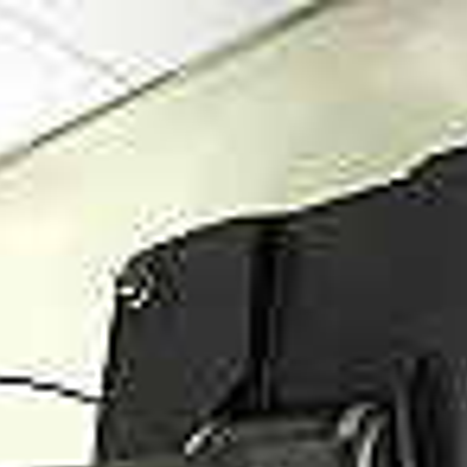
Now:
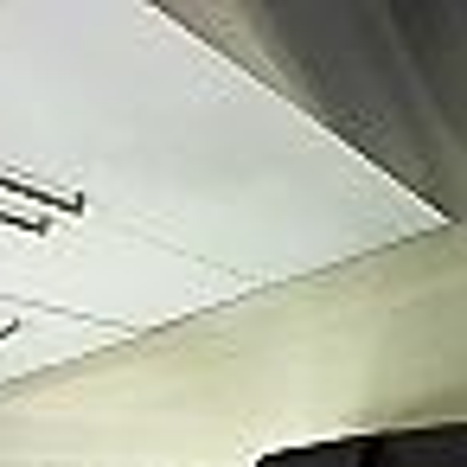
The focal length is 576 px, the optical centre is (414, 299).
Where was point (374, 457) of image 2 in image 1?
[271, 243]
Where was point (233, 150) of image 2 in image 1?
out of view
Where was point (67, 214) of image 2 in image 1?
out of view
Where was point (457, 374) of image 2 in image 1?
[366, 176]
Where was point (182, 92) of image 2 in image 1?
out of view
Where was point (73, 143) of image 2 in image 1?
out of view
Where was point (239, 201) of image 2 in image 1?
out of view
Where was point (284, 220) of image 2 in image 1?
out of view
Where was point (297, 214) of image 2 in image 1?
out of view
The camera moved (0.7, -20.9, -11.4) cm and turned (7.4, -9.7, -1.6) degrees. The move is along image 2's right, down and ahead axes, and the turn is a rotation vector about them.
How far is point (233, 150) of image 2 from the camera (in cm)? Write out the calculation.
In image 1: out of view, so can't triangulate
Estimated depth ≈ 80.8 cm
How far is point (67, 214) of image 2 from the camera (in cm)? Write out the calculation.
In image 1: out of view, so can't triangulate
Estimated depth ≈ 93.9 cm
